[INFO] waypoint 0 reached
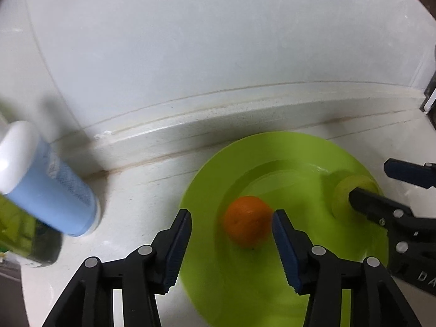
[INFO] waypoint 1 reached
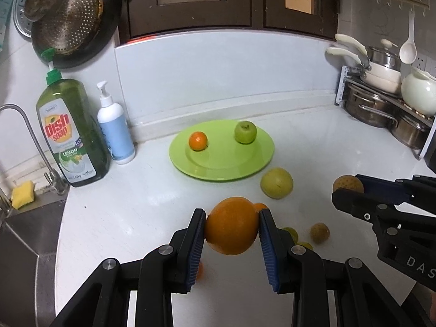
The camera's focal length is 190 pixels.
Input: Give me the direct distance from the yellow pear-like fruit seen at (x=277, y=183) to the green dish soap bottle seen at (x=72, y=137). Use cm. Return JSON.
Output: {"value_cm": 37.5}
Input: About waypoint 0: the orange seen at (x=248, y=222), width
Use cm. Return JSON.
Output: {"value_cm": 3.9}
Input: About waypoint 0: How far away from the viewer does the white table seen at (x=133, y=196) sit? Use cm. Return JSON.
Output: {"value_cm": 18.7}
